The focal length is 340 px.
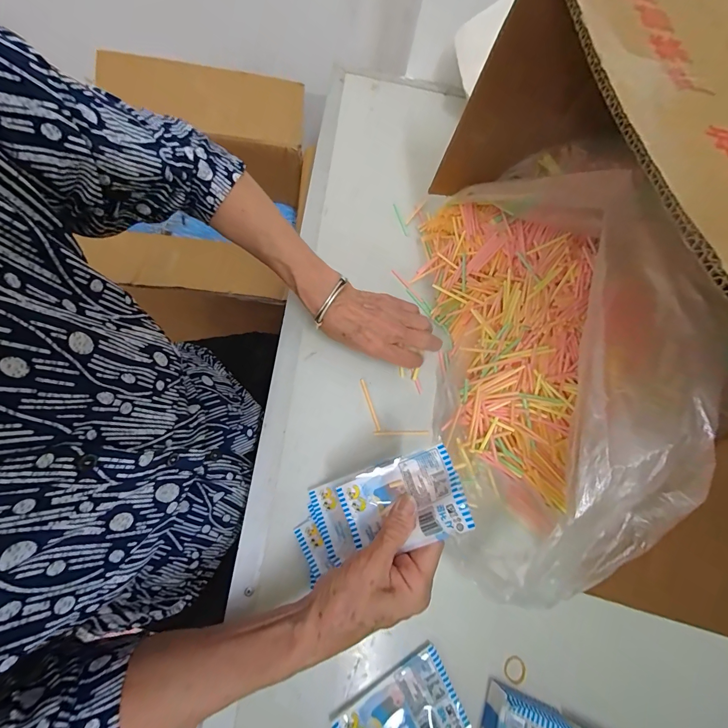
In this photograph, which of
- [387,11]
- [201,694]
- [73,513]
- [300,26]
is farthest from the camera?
[300,26]

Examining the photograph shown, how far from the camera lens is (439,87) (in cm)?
65.8

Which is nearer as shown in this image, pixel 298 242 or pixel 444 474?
pixel 444 474

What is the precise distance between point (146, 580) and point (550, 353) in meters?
0.50

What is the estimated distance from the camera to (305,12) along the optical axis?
0.81m

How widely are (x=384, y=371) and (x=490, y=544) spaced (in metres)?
0.21

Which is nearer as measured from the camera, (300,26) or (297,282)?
(297,282)

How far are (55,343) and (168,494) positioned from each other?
0.15 meters

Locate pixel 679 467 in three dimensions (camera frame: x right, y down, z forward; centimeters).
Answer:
(20.3, 6.7, 22.0)

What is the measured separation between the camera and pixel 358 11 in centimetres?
77.2

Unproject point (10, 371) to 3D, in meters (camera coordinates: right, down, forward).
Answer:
(-0.190, 0.004, 0.184)

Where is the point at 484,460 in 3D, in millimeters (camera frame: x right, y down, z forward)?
(130, 104, 370)

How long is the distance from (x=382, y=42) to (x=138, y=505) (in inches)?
40.44

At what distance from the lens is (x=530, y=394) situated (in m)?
0.40

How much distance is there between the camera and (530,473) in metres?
0.38

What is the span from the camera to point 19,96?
7.31 inches

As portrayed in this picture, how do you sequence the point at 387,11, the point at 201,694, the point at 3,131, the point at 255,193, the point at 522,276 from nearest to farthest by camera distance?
the point at 3,131
the point at 201,694
the point at 255,193
the point at 522,276
the point at 387,11

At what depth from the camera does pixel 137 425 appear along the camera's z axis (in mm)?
269

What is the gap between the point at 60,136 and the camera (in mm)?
207

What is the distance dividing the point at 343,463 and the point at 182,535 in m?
0.18

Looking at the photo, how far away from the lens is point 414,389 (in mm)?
411

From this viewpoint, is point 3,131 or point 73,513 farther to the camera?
point 73,513

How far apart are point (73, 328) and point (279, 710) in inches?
19.79
